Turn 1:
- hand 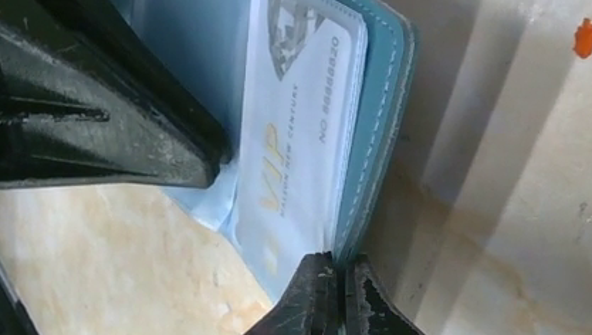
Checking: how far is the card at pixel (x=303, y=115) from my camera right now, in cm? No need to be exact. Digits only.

15

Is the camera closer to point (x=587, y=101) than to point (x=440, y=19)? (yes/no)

Yes

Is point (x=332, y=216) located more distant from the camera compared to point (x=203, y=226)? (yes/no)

No

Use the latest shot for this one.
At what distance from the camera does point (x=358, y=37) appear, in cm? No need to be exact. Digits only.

12

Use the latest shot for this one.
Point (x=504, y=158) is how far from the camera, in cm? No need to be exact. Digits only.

13

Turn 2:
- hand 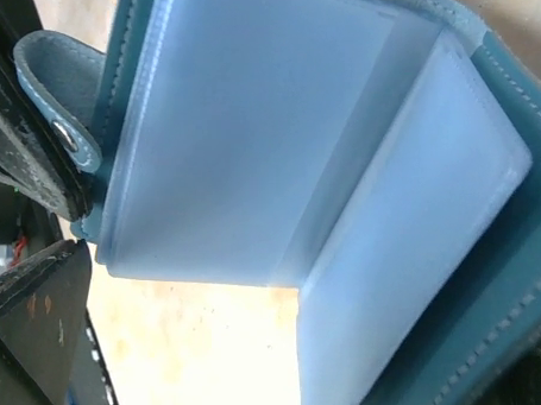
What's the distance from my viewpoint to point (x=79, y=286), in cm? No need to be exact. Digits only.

14

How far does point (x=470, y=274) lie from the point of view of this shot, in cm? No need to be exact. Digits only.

9

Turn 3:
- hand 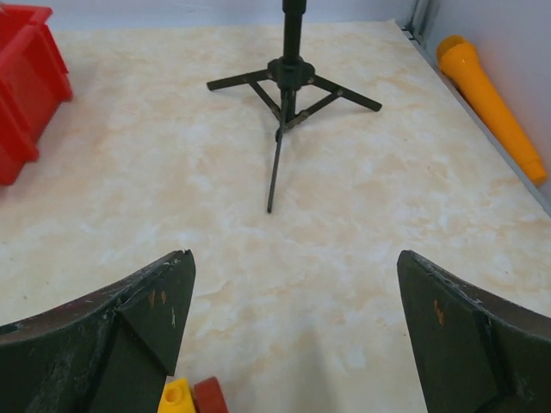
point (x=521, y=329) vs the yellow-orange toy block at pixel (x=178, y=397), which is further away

yellow-orange toy block at pixel (x=178, y=397)

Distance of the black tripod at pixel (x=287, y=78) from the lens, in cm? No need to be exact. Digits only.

32

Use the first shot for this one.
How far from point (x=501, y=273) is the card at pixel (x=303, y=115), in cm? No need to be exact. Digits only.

6

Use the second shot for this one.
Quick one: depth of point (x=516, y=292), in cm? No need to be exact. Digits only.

8

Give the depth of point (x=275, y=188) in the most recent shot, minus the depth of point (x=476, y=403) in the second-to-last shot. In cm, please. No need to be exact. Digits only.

24

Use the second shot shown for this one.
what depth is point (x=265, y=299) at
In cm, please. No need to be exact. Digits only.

21

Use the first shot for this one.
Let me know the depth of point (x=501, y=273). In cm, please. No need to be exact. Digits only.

14

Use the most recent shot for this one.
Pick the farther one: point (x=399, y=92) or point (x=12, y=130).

point (x=399, y=92)

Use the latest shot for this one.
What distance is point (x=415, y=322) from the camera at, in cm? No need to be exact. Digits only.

12

